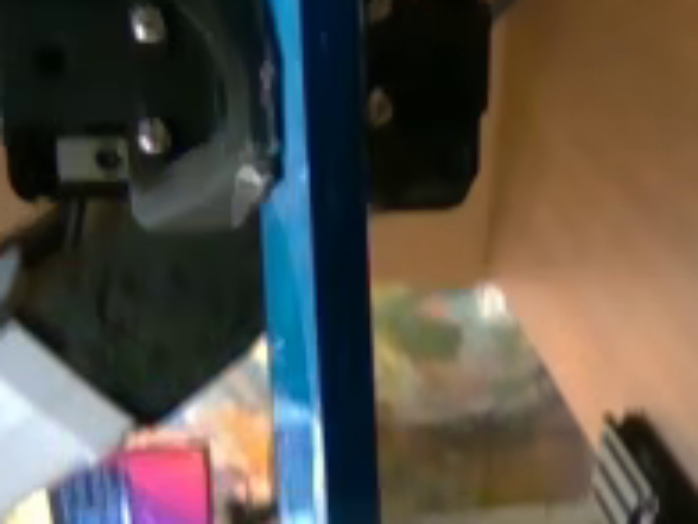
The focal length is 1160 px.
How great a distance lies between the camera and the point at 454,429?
247.7 centimetres

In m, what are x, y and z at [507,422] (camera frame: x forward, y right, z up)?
(2.491, 0.350, -0.347)

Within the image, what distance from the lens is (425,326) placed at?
2.42 meters

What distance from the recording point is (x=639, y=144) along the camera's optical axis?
65.3 cm

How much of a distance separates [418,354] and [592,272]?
1.70m

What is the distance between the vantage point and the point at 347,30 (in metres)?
0.15

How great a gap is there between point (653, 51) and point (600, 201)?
4.74 inches

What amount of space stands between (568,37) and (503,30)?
0.17 meters

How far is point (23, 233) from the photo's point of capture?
378 mm

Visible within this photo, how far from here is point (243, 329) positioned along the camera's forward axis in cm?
34.9

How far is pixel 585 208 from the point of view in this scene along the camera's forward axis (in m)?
0.75

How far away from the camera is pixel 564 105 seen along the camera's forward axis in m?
0.79

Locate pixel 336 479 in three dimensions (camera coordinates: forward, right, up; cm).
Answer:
(15.8, -0.1, -2.9)

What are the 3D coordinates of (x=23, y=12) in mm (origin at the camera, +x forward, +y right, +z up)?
(255, -64, 51)

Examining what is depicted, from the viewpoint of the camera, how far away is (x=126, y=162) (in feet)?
0.82
